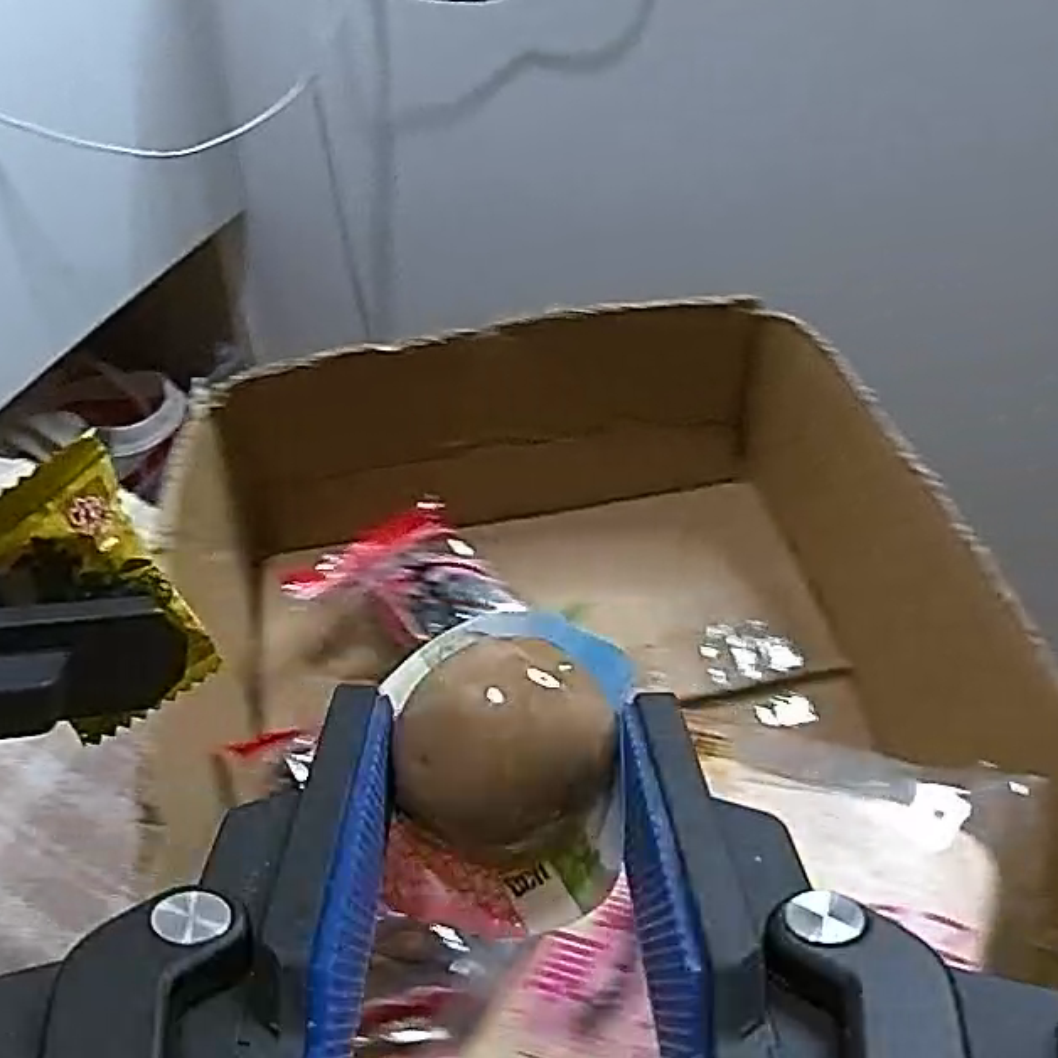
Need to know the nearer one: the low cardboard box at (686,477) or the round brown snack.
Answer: The round brown snack is closer.
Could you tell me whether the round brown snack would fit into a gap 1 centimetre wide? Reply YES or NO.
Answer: NO
